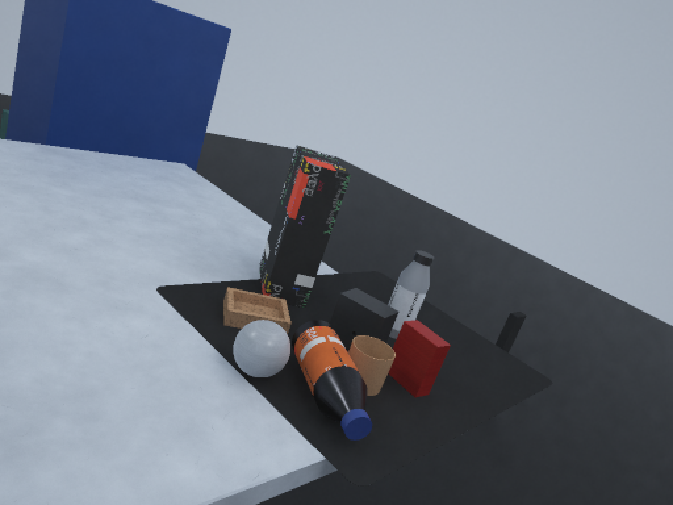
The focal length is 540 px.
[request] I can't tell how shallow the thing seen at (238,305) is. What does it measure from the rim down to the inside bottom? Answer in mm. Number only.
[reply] 15
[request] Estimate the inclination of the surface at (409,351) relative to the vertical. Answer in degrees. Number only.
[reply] 0
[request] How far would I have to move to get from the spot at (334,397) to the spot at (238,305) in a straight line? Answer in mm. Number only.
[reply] 251
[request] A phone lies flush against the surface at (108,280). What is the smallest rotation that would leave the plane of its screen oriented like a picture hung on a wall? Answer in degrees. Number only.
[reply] 90
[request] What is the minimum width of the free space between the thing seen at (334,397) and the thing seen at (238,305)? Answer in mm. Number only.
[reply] 49
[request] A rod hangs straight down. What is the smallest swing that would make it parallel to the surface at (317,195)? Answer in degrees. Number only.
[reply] 0
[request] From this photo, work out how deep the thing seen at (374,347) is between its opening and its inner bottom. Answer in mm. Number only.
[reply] 49
